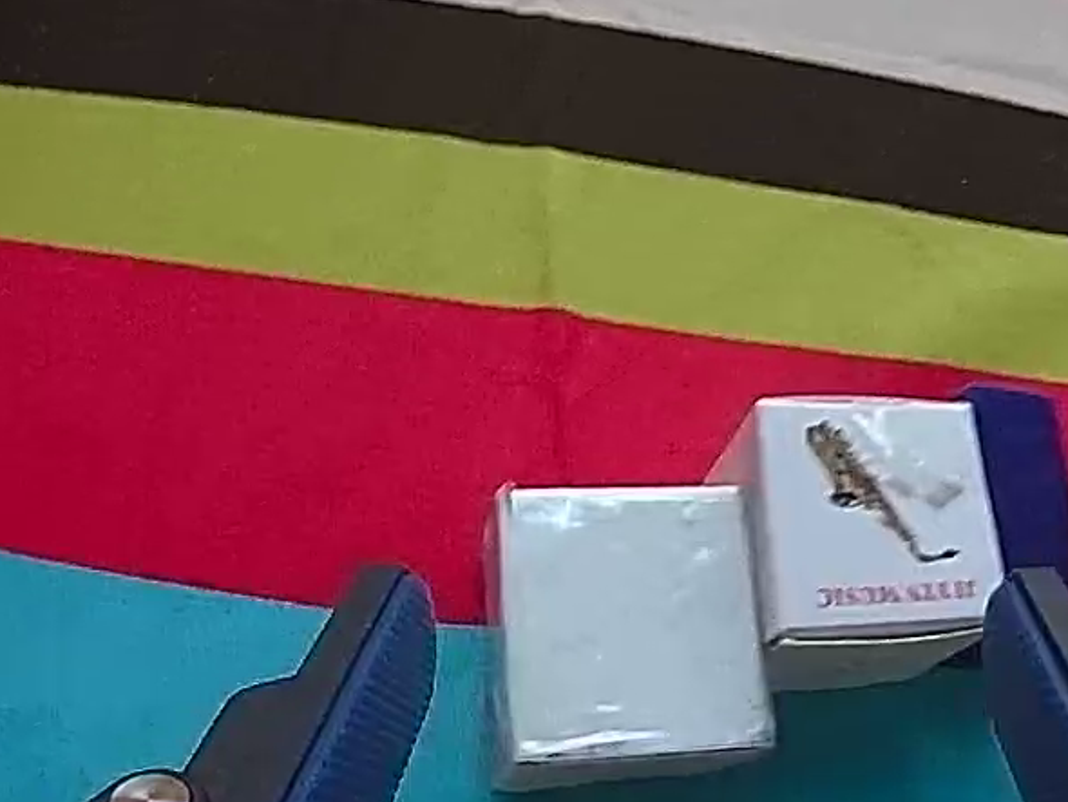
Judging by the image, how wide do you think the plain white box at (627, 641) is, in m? 0.039 meters
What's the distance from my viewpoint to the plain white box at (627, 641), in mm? 159 millimeters
